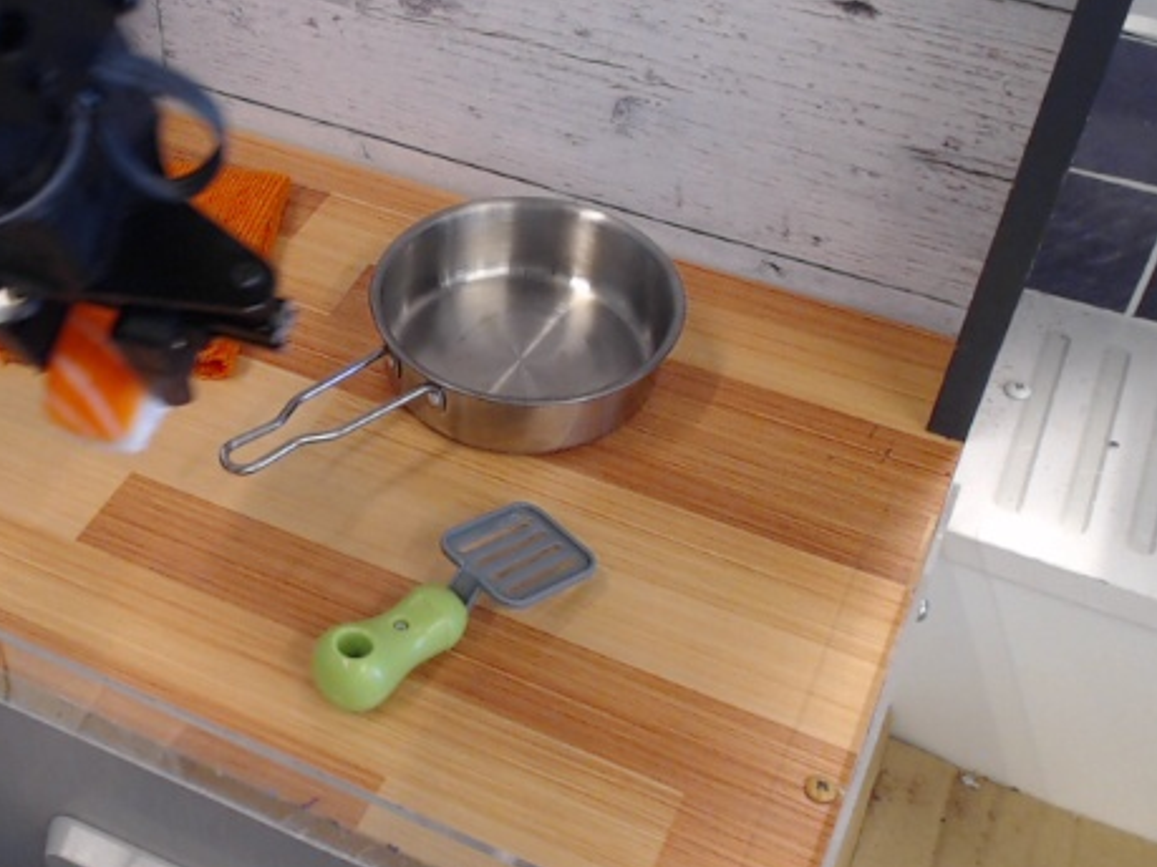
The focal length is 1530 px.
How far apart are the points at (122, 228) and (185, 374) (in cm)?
4.0
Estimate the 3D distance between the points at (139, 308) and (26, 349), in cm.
4.9
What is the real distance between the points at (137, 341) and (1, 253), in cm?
3.6
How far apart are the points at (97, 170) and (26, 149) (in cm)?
3.2
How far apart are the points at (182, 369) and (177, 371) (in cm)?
0.1
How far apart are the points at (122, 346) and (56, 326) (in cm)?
5.2
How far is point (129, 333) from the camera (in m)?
0.329
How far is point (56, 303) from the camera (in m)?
0.376
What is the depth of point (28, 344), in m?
0.366
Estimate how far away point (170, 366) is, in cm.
33.9
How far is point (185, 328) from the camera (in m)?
0.333
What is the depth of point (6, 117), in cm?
24.7
